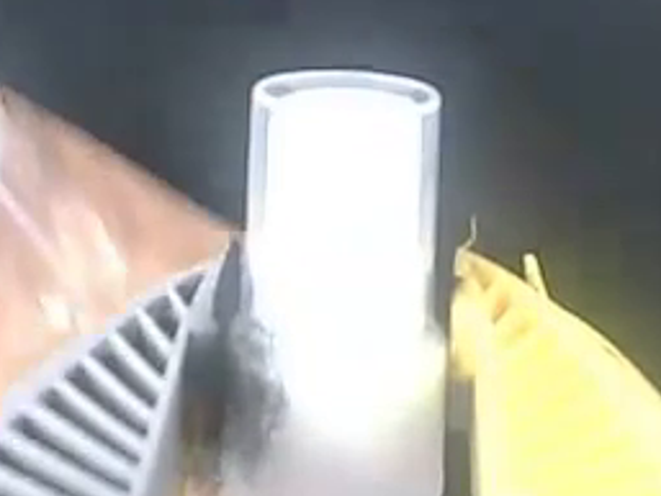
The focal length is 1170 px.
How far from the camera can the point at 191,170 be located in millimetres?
462

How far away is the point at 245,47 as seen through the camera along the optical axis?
0.488m

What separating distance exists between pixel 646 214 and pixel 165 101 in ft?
0.651

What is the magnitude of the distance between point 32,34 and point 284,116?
1.385 feet

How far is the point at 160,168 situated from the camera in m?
0.465

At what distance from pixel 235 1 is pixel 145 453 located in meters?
0.419

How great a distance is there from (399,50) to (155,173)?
0.111 metres

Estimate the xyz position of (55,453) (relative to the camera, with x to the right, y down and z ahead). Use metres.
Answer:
(-0.022, 0.016, 0.100)

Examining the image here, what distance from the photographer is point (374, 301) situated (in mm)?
120

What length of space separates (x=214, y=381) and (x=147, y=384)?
15mm

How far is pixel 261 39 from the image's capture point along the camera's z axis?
1.601ft

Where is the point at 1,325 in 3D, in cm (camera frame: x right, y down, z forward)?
(-11.8, 2.7, 43.5)

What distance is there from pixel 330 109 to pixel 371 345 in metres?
0.024

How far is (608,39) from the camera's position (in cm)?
46.1

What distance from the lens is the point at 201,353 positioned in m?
0.120

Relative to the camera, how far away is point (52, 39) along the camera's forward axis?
1.669 ft

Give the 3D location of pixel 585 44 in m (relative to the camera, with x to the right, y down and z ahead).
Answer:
(0.103, -0.082, 0.462)

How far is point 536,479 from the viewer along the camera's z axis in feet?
0.324
